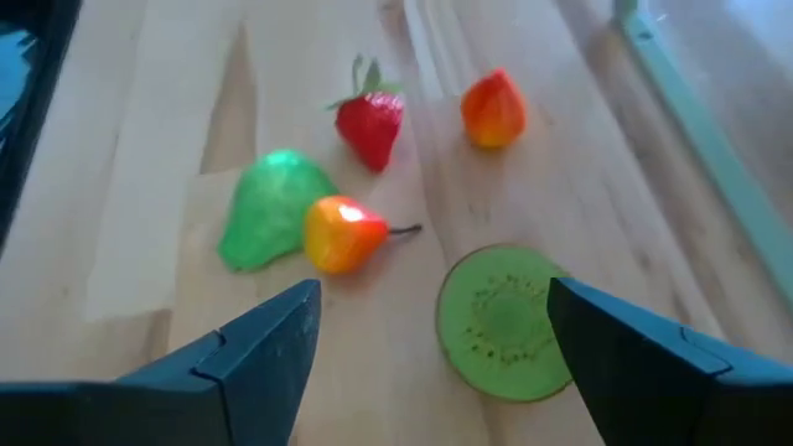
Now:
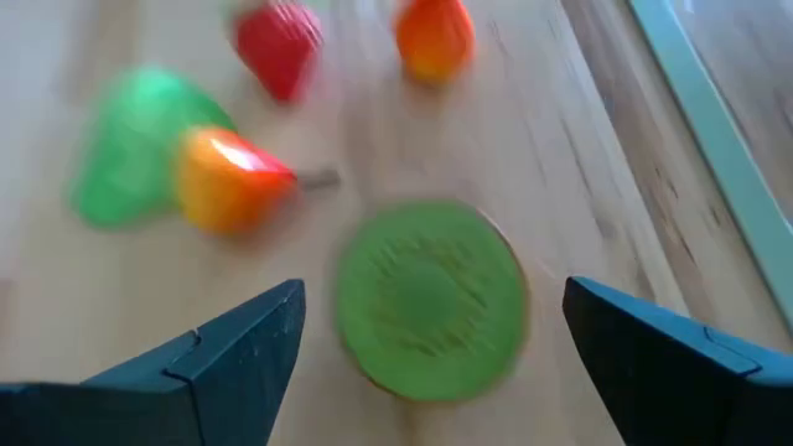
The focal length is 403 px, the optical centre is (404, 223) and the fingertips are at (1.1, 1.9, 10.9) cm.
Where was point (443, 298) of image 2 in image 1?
[520, 319]
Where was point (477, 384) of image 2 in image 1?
[549, 384]
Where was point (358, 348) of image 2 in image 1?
[457, 358]
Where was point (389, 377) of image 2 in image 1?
[481, 379]
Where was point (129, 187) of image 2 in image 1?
[264, 238]
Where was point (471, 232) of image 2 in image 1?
[541, 268]
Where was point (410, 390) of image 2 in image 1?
[494, 390]
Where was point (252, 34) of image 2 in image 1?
[356, 120]
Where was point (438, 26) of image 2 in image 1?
[498, 109]
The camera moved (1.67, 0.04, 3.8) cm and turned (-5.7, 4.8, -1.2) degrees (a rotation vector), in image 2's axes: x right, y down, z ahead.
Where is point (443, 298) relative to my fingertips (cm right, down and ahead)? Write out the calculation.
In image 1: (520, 319)
Lens distortion: small
Corrected for the turn = (520, 319) rotated by (5.7, -4.8, 1.2) degrees = (481, 278)
Parallax in x = 481 - 443 = 38 px
Pixels from centre = 481 - 404 = 77 px
Depth = (focal length * move right - pixels from centre * move ahead) / parallax = (403 * 1.67 - 77 * 3.8) / 38 = (673.01 - 292.6) / 38 = 380.41 / 38 = 10.0 cm
Right of the camera = (x - centre x) * depth / focal length = (443 - 404) * 10.0 / 403 = 1.0 cm
Down from the camera = (y - centre y) * depth / focal length = (298 - 223) * 10.0 / 403 = 1.9 cm
From the fingertips = (right, down, depth) - fingertips = (1.0, 1.9, 10.0) - (1.1, 1.9, 10.9) = (-0.1, 0.0, -0.9) cm
Between the fingers? yes
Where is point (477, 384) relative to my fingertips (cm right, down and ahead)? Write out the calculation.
In image 1: (549, 384)
Lens distortion: small
Corrected for the turn = (549, 384) rotated by (5.7, -4.8, 1.2) degrees = (505, 338)
Parallax in y = 338 - 384 = -46 px
Pixels from centre = 338 - 223 = 115 px
Depth = (focal length * move down - pixels from centre * move ahead) / parallax = (403 * 0.04 - 115 * 3.8) / (-46) = (16.12 - 437) / (-46) = -420.88 / (-46) = 9.1 cm
Right of the camera = (x - centre x) * depth / focal length = (477 - 404) * 9.1 / 403 = 1.6 cm
Down from the camera = (y - centre y) * depth / focal length = (384 - 223) * 9.1 / 403 = 3.6 cm
From the fingertips = (right, down, depth) - fingertips = (1.6, 3.6, 9.1) - (1.1, 1.9, 10.9) = (0.5, 1.7, -1.8) cm
Between the fingers? maybe
